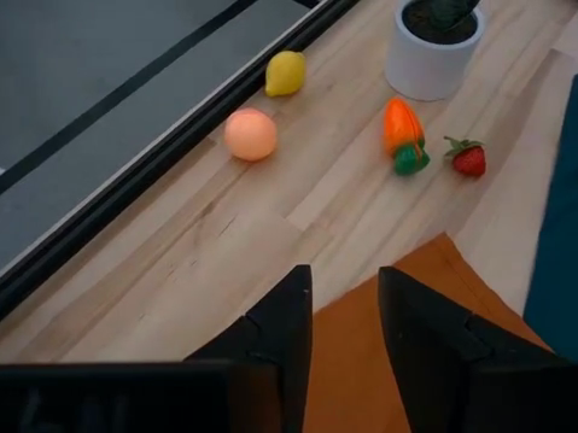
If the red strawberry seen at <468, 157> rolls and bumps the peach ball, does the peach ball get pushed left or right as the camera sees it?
left

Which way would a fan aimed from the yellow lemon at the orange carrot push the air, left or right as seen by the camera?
right

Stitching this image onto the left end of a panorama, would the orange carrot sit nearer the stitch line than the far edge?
yes

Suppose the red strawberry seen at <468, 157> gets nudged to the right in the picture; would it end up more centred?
no

